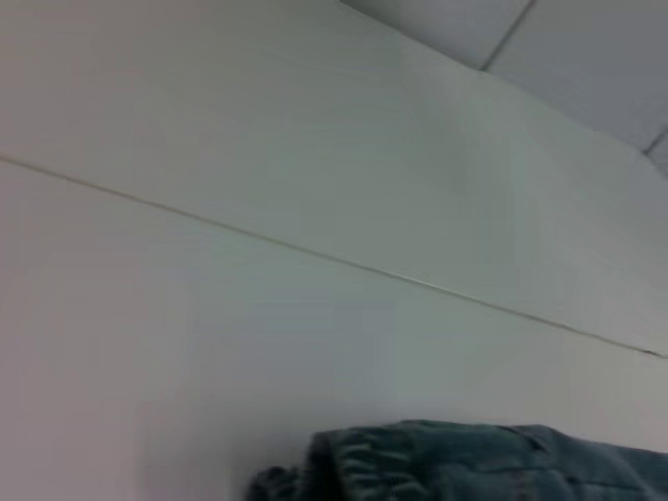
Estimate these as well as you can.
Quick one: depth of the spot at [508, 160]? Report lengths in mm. 718
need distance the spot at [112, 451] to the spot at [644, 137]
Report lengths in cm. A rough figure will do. 111
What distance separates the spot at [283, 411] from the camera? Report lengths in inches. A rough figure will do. 11
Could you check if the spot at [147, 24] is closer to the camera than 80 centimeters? Yes.
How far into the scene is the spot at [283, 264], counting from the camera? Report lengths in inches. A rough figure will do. 14
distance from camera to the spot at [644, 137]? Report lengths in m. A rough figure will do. 1.10
